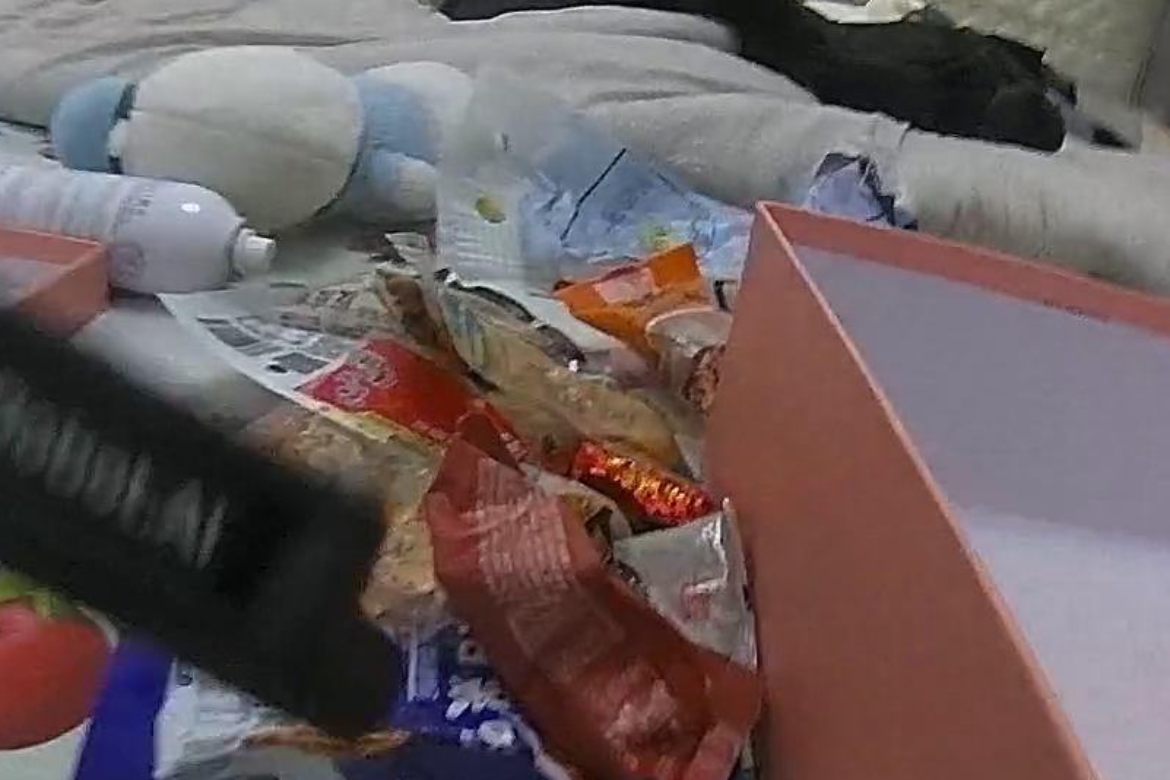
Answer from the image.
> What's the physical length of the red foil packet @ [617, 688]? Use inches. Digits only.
4.3
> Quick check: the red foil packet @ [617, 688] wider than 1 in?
Yes
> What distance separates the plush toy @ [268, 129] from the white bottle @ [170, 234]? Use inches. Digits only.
3.3
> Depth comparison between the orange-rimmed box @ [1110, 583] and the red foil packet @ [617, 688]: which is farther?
orange-rimmed box
